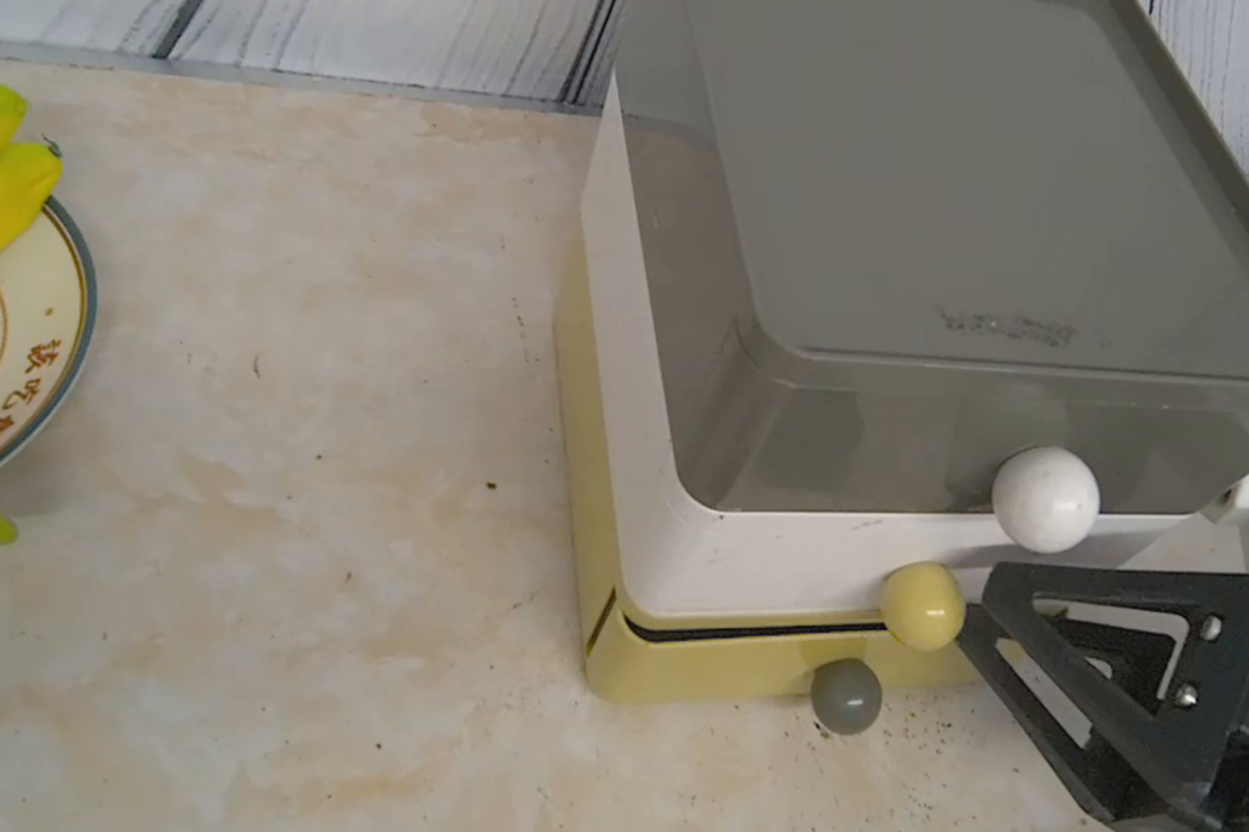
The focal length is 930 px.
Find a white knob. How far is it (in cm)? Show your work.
Position in the image: (1044, 485)
Edges: (998, 521), (1095, 478)
Size in pixels = √((1095 - 998)² + (521 - 478)²) = 106 px
Physical size ≈ 2.8 cm
Depth = focal length · physical size / size in pixels = 930 · 2.8 / 106 = 24.6 cm
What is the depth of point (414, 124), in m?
0.53
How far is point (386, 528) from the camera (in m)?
0.40
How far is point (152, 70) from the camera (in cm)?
50.8
